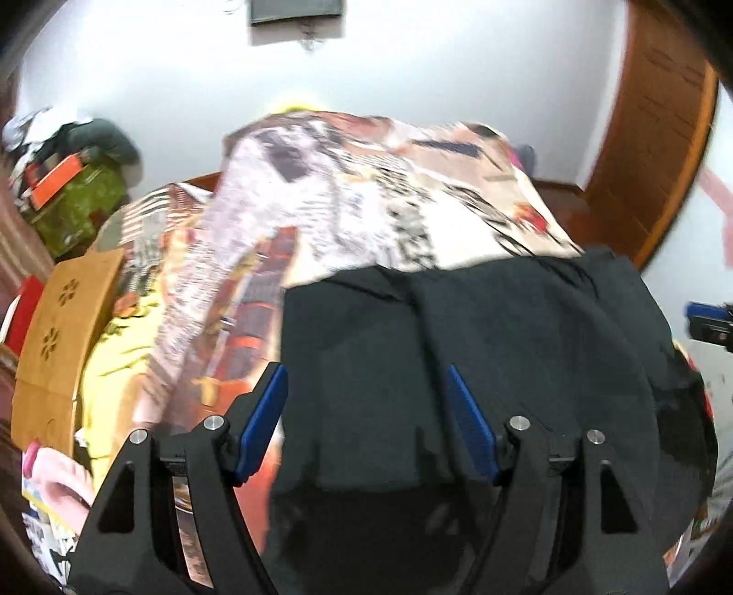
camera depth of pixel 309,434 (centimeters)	23.1
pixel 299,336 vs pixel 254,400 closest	pixel 254,400
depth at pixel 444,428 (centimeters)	20.7
